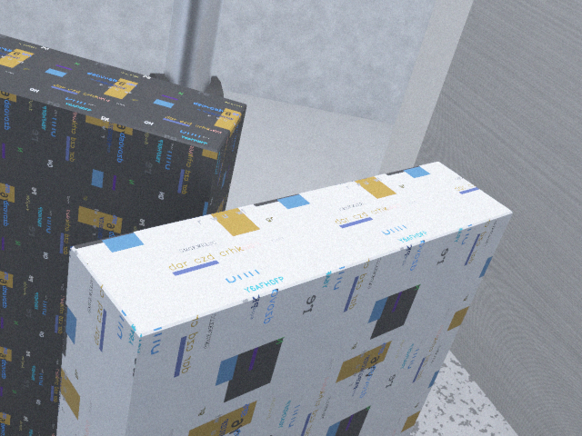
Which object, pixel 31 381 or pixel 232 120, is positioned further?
pixel 31 381

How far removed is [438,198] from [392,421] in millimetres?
143

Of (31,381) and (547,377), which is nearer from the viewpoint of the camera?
(31,381)

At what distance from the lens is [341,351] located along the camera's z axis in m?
0.327

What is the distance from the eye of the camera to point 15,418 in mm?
409

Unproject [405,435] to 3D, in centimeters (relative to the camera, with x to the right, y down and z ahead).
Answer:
(7.0, 13.4, 44.5)

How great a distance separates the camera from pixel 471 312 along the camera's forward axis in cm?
83.1

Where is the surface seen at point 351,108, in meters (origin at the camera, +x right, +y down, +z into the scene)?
(0.258, -0.467, 3.075)

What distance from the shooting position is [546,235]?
72.4 centimetres

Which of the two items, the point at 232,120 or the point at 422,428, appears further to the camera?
the point at 422,428

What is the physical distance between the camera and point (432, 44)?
2.313 m

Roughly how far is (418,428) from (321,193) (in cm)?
35.2

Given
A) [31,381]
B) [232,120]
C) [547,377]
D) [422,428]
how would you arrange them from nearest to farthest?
[232,120], [31,381], [422,428], [547,377]

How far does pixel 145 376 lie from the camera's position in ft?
0.804

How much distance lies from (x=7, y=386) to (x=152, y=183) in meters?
0.166

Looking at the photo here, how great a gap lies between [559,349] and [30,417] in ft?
1.702

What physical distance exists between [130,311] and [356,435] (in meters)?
0.200

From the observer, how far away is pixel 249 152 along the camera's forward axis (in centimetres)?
261.7

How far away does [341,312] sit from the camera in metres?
0.307

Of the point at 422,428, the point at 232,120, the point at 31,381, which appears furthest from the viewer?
the point at 422,428

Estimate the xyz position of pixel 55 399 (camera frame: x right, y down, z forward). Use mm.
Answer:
(-129, 99, 395)

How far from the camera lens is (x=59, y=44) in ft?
9.523

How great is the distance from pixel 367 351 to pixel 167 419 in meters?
0.113
